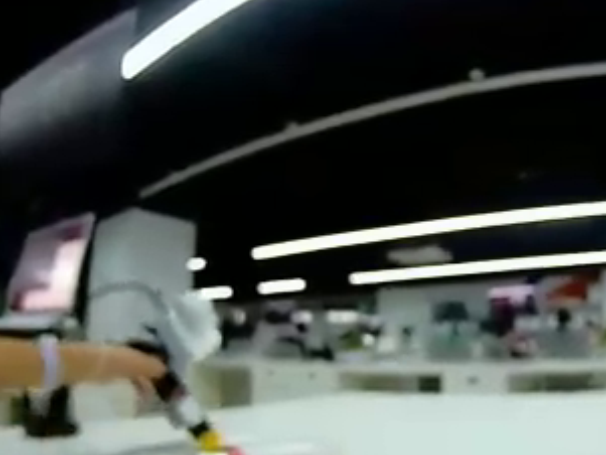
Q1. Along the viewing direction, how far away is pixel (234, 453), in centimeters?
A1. 38.3 cm

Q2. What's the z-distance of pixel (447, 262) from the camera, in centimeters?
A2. 495.0 cm

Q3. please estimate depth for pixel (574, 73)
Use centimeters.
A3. 226.7 cm

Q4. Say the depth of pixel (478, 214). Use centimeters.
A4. 448.9 cm

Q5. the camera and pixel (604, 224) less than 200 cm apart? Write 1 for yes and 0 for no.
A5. 0

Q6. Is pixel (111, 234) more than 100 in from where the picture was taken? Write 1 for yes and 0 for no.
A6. 1

